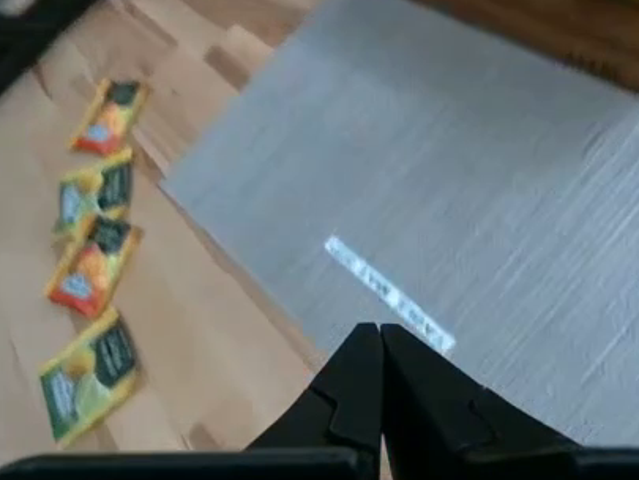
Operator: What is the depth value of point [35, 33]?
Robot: 57.6 centimetres
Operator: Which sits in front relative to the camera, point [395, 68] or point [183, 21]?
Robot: point [395, 68]
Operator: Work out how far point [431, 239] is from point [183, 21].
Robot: 34.8 centimetres
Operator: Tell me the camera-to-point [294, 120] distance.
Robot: 37.2 centimetres
